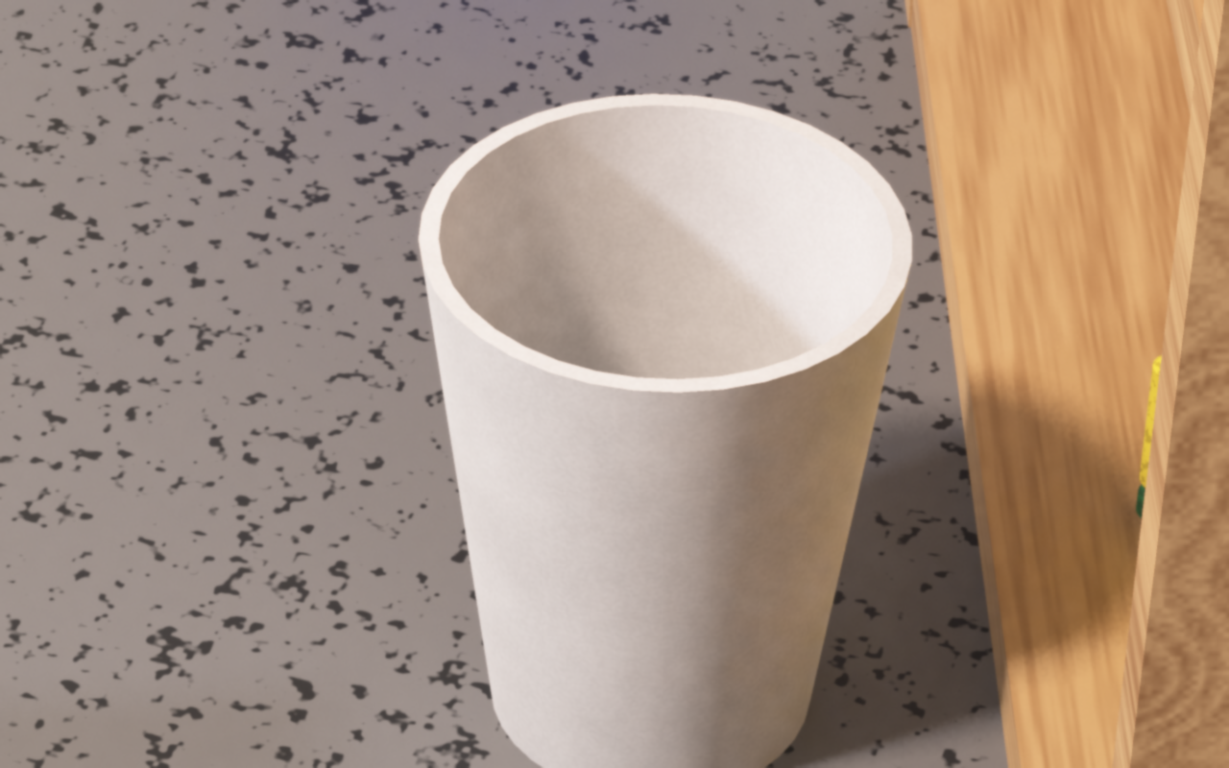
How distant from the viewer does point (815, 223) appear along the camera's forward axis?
745mm

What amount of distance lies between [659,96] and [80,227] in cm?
16.6

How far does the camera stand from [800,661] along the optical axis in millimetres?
750

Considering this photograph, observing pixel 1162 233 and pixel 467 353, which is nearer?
pixel 467 353

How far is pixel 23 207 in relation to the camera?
2.880 ft

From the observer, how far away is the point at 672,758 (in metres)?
0.750

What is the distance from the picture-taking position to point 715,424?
2.279ft

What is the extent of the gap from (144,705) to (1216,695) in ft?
0.734

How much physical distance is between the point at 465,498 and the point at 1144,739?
0.507ft

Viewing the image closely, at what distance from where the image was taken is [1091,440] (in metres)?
0.811

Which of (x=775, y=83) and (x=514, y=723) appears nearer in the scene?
(x=514, y=723)

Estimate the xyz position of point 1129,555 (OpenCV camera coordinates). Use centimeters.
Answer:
(8.7, 2.9, 78.7)

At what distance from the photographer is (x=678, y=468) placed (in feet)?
2.298

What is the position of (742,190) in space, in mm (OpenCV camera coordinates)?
(21, -31, 751)

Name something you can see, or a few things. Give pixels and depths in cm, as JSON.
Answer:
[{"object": "cup", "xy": [659, 490], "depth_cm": 70.4}]

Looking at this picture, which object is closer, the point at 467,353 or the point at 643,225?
the point at 467,353

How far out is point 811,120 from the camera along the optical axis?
905mm

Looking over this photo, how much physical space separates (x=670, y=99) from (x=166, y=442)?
13.0 centimetres
